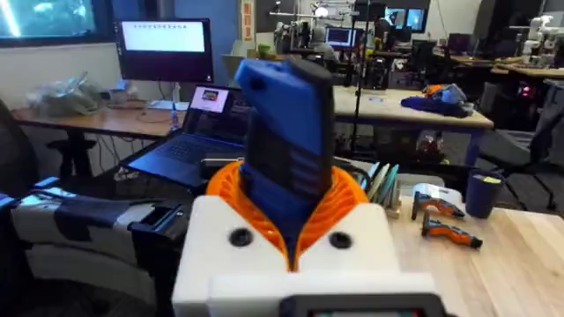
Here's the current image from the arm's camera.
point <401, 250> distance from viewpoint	66.6 centimeters
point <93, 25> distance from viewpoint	253.1 centimeters
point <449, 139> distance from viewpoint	372.9 centimeters
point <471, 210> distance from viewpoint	79.5 centimeters
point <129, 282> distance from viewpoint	39.6 centimeters
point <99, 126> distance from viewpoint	162.8 centimeters
